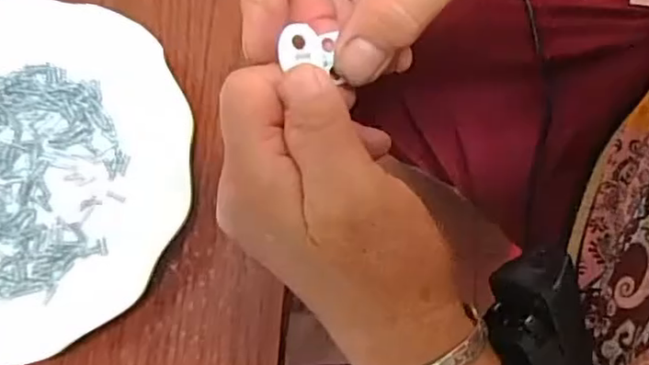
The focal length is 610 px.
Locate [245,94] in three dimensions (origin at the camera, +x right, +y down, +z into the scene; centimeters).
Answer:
(-2.4, -2.9, 21.4)

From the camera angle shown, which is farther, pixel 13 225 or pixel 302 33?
pixel 13 225

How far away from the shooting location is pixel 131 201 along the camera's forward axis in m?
0.330

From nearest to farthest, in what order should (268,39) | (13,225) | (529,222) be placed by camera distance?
(268,39) → (13,225) → (529,222)

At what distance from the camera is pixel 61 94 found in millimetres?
355

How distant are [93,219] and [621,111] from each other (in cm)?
32.5

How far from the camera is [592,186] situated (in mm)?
328

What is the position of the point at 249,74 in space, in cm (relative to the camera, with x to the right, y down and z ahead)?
(-2.3, -3.6, 21.9)

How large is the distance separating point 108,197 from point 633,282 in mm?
263

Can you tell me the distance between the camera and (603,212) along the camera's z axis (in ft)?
0.942

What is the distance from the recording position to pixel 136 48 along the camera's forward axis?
0.336m

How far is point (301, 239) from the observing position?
19.2 centimetres

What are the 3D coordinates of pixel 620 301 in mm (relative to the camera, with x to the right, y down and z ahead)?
(137, 55, 259)

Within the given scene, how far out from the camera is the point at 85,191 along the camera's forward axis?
342mm

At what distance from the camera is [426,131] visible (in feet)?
1.498

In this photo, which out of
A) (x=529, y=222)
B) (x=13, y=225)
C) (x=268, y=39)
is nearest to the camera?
(x=268, y=39)

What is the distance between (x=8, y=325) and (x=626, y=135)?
1.031ft

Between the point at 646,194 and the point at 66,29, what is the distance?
0.303 m

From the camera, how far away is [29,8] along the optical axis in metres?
0.355

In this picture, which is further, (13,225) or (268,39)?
(13,225)

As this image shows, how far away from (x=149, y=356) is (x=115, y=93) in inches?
5.36

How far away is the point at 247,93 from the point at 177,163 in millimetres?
116
